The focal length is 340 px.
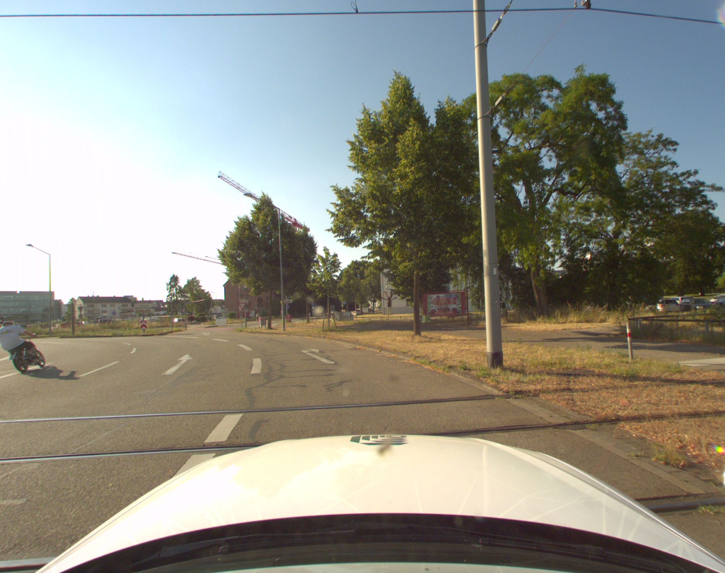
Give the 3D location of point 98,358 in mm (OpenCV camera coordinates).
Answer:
(-10069, 2749, 13370)

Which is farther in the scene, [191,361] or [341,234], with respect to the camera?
[341,234]

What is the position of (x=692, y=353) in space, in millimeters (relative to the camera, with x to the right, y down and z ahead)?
(8873, 1775, 8883)

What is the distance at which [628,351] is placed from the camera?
380 inches

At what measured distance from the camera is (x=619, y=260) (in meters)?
22.3

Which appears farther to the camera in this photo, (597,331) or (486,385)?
(597,331)

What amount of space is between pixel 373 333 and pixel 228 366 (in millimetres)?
12287

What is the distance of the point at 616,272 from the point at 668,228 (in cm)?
554

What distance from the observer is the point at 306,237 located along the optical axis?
4343 cm

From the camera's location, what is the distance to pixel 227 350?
15.1 metres

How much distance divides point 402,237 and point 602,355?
743 cm

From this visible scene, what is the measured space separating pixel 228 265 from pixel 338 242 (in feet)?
57.8

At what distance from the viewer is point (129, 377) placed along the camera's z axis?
8.79 metres

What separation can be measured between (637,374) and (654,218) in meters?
22.8

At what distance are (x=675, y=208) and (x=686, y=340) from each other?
1701cm

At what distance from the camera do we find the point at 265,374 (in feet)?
28.2

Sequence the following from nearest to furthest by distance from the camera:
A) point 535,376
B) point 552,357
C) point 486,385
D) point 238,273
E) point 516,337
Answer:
1. point 486,385
2. point 535,376
3. point 552,357
4. point 516,337
5. point 238,273

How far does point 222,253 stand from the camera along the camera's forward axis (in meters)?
31.3

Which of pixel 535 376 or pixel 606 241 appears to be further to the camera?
pixel 606 241

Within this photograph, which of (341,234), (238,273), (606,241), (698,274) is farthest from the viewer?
(698,274)

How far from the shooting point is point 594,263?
1066 inches

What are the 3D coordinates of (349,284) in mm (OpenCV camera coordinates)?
(-2860, -317, 80211)

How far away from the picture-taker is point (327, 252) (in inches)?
963
